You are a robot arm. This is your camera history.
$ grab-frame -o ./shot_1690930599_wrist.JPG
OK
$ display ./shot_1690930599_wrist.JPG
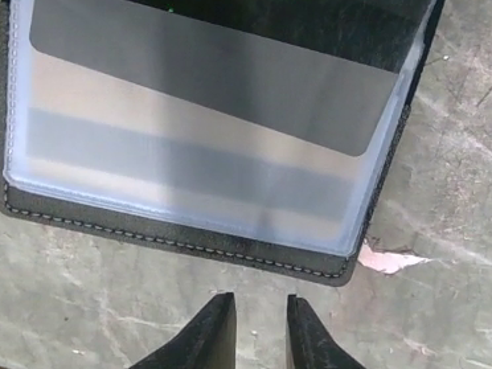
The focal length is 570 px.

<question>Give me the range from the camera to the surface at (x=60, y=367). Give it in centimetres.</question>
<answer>19.3 centimeters</answer>
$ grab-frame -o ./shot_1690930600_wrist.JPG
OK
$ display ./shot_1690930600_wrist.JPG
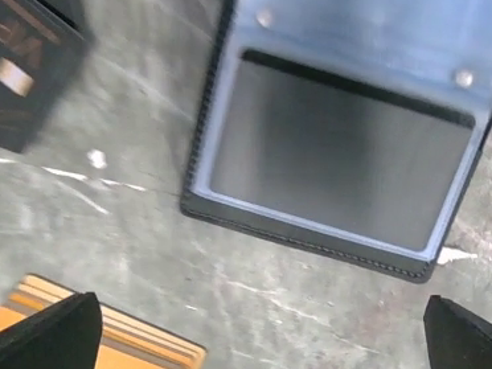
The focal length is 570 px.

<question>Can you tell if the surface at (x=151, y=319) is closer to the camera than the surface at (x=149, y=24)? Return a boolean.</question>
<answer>false</answer>
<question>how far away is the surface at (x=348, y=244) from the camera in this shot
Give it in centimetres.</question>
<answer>21.8 centimeters</answer>
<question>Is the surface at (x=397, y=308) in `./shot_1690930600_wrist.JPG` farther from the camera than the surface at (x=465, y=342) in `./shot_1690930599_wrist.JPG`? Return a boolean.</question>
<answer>true</answer>
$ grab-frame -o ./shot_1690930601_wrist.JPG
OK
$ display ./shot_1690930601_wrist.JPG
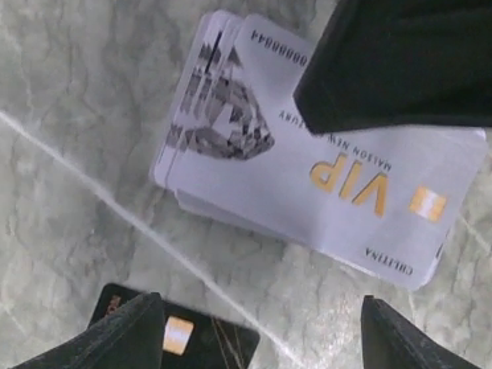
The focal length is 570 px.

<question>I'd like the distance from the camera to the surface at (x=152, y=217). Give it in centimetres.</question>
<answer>18.0 centimeters</answer>
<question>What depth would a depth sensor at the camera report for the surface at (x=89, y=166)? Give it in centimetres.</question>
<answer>17.6 centimeters</answer>
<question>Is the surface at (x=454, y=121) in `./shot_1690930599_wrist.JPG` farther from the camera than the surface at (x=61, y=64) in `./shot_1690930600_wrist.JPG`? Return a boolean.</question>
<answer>false</answer>
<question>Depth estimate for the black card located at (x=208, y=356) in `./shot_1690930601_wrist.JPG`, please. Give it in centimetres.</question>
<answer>18.6 centimeters</answer>
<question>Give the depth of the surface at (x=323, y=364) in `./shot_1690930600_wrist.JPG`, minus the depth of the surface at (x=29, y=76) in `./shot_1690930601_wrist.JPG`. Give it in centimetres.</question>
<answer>7.3 centimeters</answer>
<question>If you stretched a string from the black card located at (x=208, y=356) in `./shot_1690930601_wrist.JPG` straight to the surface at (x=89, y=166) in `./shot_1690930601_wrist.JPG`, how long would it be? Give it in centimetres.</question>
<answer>7.1 centimeters</answer>
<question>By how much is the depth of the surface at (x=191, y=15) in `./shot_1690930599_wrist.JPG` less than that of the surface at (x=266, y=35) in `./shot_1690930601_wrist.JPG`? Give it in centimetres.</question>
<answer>3.0 centimeters</answer>
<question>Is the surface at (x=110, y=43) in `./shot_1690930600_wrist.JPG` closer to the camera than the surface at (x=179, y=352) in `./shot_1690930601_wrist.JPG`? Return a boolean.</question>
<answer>false</answer>
